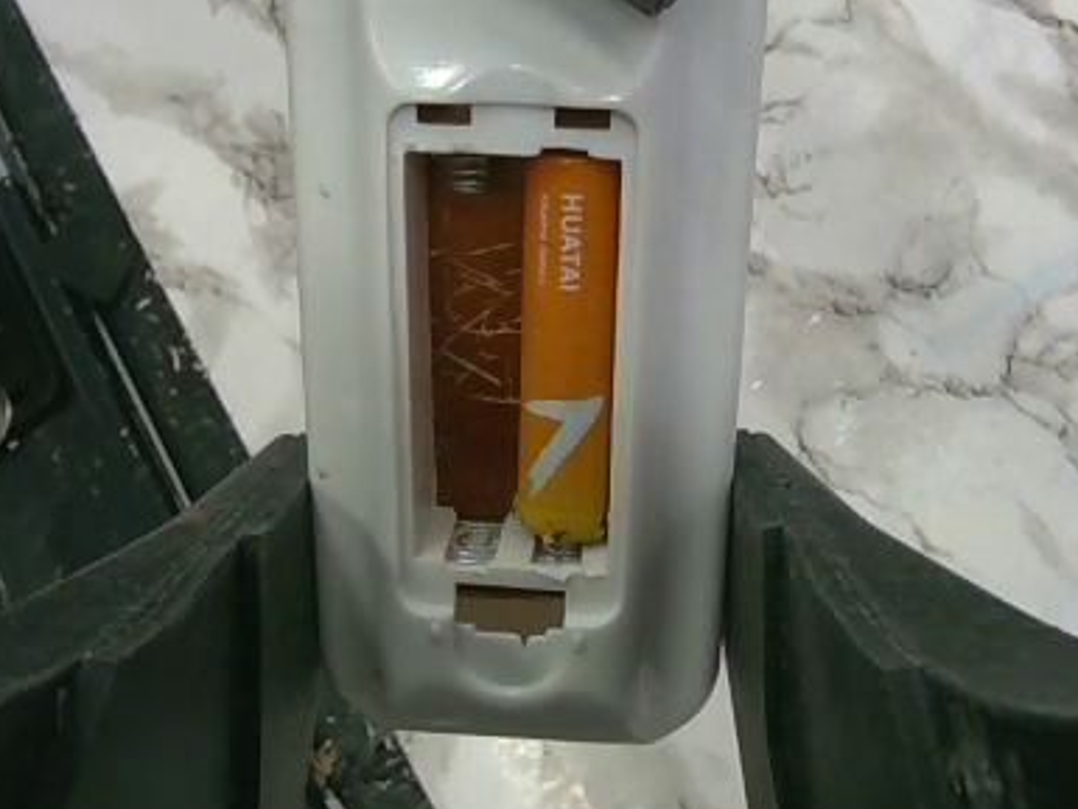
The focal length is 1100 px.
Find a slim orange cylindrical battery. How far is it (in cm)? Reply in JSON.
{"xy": [575, 191], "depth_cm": 11.1}
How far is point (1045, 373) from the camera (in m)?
0.31
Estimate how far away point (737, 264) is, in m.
0.12
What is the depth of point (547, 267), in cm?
11.4
